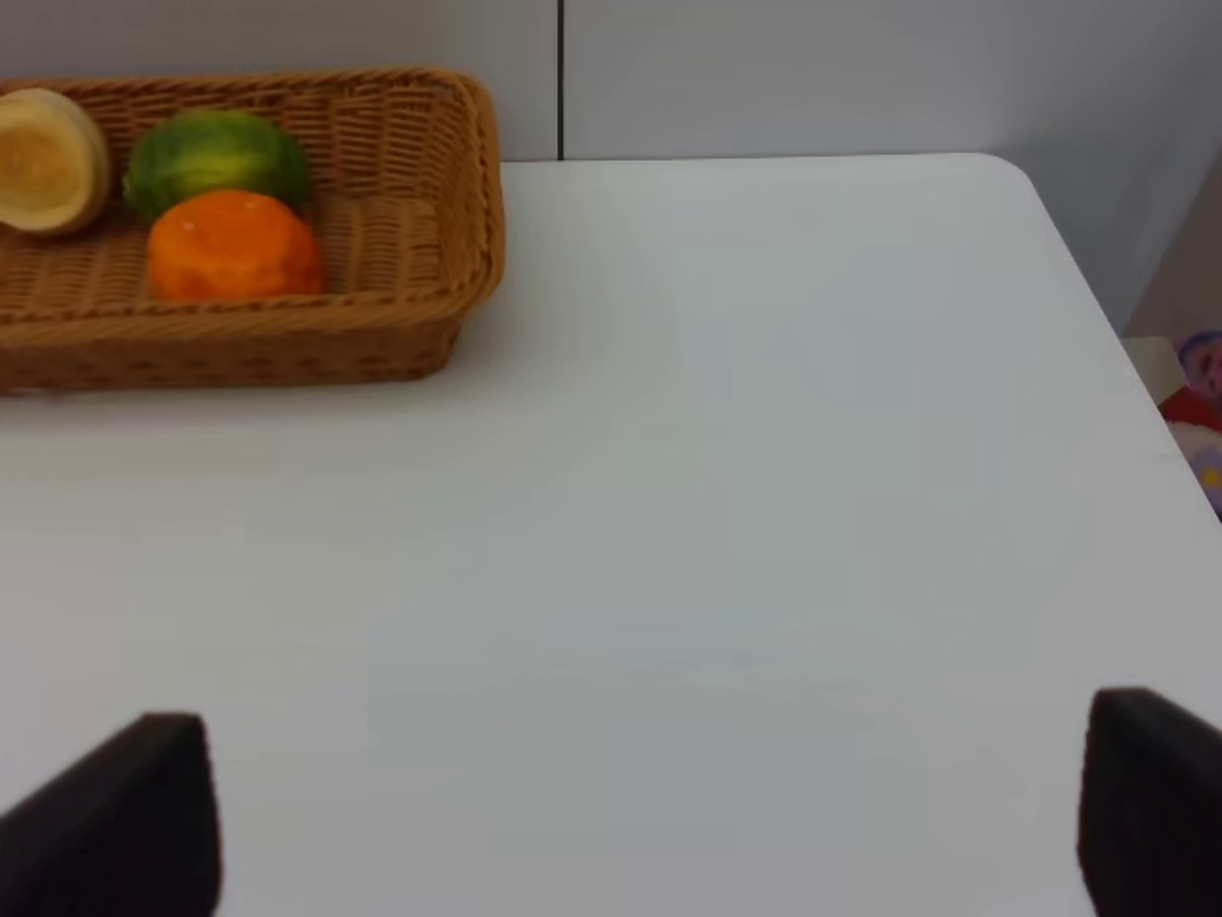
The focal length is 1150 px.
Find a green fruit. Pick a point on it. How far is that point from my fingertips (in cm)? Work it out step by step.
Where the fingertips would meet: pixel (653, 762), depth ≈ 12.0 cm
Green fruit: pixel (205, 151), depth ≈ 54.3 cm
Ahead = object depth − fingertip depth = 54.3 − 12.0 = 42.3 cm
Right of the fingertips ≈ -19.3 cm
Down from the fingertips ≈ -17.8 cm
Straight-line distance = √(ahead² + right² + down²) = √(42.3² + (-19.3)² + (-17.8)²) = 49.8 cm
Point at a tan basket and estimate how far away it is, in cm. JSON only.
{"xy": [405, 214], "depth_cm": 61.7}
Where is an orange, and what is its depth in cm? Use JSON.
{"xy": [226, 243], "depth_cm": 50.3}
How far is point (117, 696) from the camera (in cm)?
42.4
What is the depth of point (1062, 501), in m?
0.502
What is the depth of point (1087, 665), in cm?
44.3
